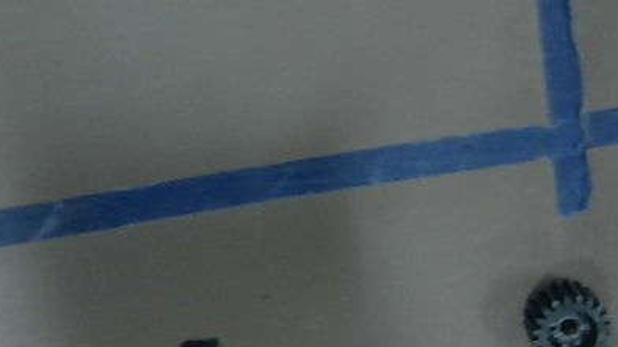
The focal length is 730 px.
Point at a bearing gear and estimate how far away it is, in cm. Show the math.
Location: (568, 324)
Endpoints: (531, 343), (601, 304)
Size in pixels = √((601 - 531)² + (343 - 304)²) = 80 px
Actual size ≈ 2.2 cm
Distance from the camera = focal length × actual size / size in pixels = 730 × 2.2 / 80 = 20.1 cm
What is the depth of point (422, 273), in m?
0.199
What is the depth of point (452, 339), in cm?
20.2
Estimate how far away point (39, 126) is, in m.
0.189
